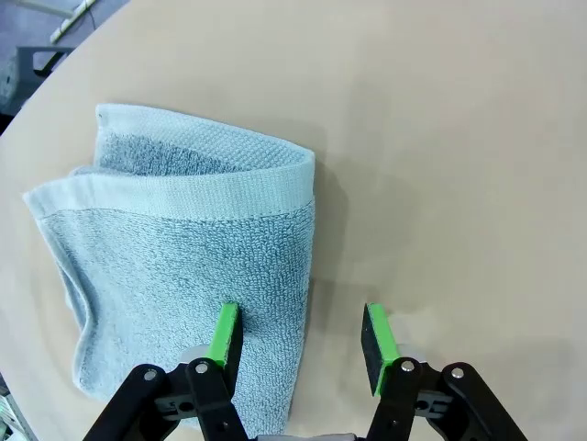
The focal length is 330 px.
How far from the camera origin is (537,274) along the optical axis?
132 millimetres

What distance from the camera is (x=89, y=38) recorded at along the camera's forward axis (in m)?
0.193

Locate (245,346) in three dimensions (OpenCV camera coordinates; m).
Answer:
(-0.024, 0.057, 0.153)

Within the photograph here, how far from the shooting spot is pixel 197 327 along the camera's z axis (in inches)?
6.29

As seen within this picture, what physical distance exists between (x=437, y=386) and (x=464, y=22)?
0.155 meters

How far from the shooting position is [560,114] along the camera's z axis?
114 millimetres

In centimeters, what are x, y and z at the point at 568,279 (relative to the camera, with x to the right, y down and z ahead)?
(13.8, 2.6, 12.6)

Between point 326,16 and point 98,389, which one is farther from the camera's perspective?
point 98,389

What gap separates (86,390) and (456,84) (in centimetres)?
28.1

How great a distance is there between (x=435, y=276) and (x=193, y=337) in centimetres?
12.7

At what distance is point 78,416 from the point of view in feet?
0.993

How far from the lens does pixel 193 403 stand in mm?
90

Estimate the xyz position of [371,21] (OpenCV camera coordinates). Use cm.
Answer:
(3.7, -10.0, 13.6)

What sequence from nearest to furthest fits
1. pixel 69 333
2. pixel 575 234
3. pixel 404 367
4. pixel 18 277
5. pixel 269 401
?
pixel 404 367 < pixel 575 234 < pixel 269 401 < pixel 69 333 < pixel 18 277

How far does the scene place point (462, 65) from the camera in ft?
0.416

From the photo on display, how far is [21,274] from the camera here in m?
0.277

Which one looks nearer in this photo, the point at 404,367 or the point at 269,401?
the point at 404,367

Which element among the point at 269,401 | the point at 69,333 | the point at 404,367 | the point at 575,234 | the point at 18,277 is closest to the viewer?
the point at 404,367

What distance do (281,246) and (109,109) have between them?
0.522 ft

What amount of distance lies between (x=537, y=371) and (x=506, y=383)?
0.019 m

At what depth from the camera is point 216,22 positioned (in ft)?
0.524

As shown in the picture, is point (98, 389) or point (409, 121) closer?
point (409, 121)

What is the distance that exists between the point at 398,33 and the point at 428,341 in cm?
15.3
